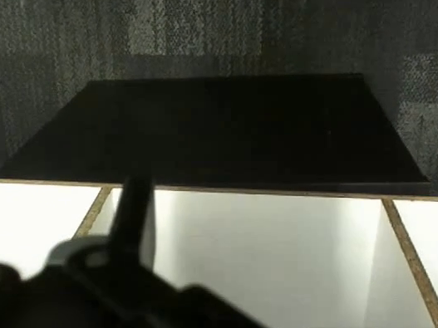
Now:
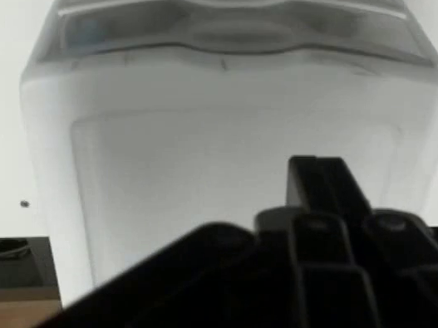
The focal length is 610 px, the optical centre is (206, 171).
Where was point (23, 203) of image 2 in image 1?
out of view
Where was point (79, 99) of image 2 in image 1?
out of view
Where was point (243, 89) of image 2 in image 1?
out of view
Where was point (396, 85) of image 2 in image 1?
out of view
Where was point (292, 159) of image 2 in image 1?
moved
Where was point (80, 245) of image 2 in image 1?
out of view
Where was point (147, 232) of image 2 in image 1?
out of view
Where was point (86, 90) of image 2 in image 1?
out of view
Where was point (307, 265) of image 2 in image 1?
on the gripper
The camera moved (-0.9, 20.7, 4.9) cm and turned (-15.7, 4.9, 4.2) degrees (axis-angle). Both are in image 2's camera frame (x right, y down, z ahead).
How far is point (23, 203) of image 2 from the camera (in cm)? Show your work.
In image 1: out of view, so can't triangulate
Depth ~ 51.0 cm
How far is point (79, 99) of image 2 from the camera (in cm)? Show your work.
In image 1: out of view, so can't triangulate
Depth ~ 24.4 cm
